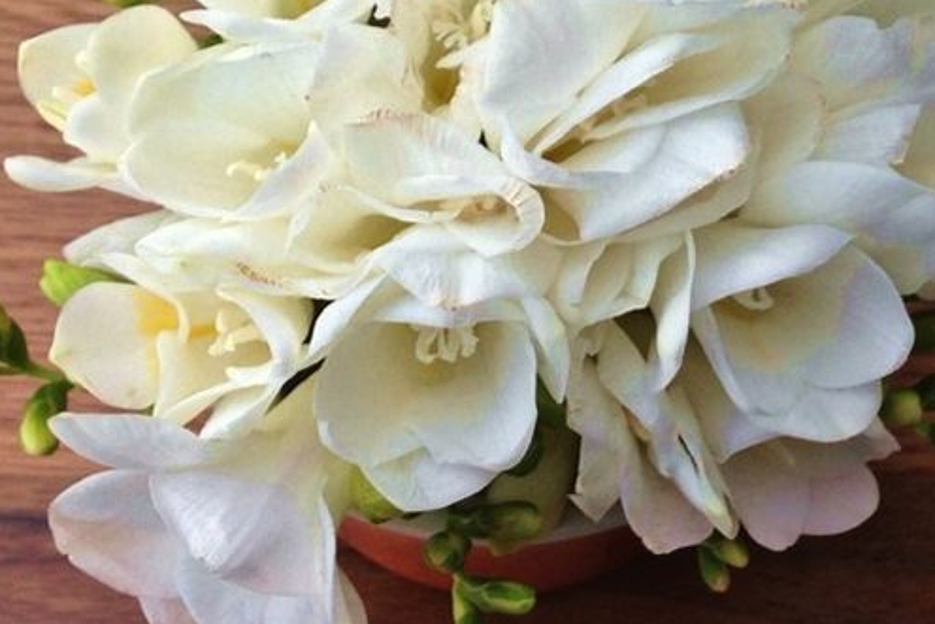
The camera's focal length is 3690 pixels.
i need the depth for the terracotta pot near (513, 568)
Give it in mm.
458
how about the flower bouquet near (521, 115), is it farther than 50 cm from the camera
No.
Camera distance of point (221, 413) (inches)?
14.3
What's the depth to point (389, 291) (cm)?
35.9
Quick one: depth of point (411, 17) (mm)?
364
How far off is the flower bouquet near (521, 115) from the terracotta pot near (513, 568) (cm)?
12.1
